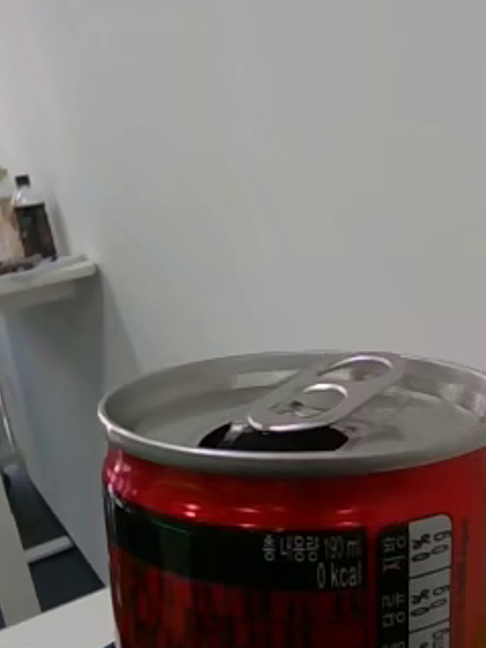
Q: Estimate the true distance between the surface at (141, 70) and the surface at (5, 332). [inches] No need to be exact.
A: 59
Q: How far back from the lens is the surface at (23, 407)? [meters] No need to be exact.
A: 2.57
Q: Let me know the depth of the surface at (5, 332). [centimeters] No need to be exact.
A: 248
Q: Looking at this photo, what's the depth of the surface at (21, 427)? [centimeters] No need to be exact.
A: 265
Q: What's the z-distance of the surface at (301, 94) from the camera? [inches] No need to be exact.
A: 32
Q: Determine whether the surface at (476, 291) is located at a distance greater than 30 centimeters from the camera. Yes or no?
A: Yes
